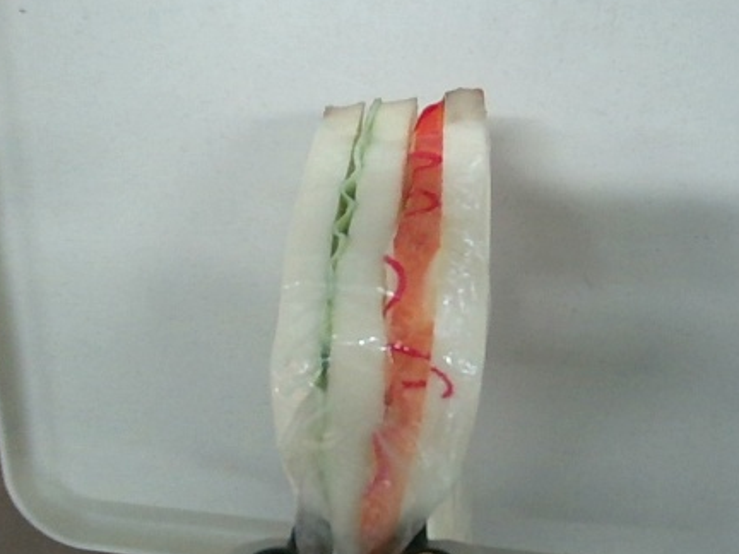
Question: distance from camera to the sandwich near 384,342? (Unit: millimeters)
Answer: Approximately 136 mm

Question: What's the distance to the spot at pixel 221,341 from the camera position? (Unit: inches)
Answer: Approximately 10.5 in

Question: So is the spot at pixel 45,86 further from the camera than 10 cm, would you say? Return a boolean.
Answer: True

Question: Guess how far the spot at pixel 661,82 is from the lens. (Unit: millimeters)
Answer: Approximately 211 mm

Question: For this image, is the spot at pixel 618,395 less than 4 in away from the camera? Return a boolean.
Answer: False

